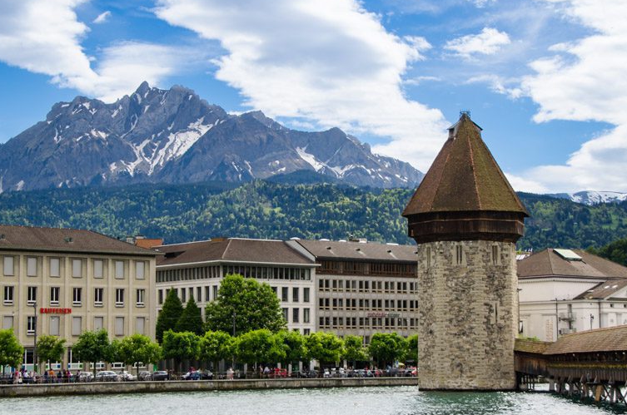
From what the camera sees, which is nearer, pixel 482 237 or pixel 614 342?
pixel 614 342

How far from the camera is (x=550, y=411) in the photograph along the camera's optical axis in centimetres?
5594

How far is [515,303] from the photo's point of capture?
7845 cm

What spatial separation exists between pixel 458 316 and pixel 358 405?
1572 centimetres

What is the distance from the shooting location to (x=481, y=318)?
250 feet

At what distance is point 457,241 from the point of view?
253ft

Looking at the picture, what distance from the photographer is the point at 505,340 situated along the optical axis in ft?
251

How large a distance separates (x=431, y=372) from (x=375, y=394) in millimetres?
4449

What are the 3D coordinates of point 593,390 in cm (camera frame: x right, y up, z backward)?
(1536, -1006, -6623)

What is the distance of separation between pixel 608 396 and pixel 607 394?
0.66ft

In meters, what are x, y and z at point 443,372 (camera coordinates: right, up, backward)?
(8.20, -10.41, -76.47)

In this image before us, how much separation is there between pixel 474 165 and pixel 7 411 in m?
34.1

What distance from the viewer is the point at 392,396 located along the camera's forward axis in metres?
72.4

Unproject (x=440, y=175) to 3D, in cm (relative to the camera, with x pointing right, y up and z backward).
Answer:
(829, 211, -7901)

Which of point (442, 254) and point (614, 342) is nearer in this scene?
point (614, 342)

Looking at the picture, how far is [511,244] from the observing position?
77.4 metres

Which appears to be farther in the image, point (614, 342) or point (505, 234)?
point (505, 234)

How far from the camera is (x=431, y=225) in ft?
254

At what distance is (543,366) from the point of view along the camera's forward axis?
73.7 m

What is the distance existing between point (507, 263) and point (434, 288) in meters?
4.92

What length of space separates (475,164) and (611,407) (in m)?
24.0
